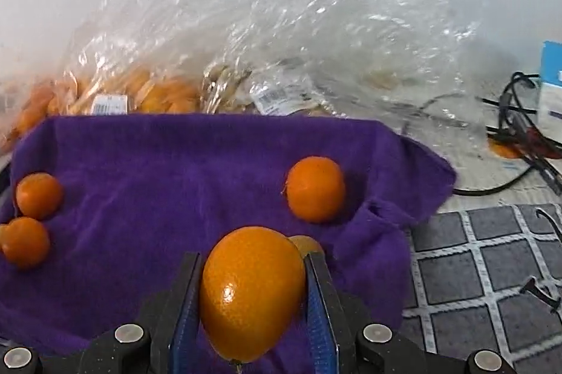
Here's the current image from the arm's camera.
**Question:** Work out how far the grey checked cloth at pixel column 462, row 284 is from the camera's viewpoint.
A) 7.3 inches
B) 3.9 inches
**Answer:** A

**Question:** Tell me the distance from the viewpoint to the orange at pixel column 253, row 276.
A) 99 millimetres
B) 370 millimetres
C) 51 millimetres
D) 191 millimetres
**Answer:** A

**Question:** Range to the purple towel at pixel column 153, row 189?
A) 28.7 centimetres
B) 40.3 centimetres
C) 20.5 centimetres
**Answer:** A

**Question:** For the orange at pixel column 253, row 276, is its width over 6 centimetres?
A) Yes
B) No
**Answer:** B

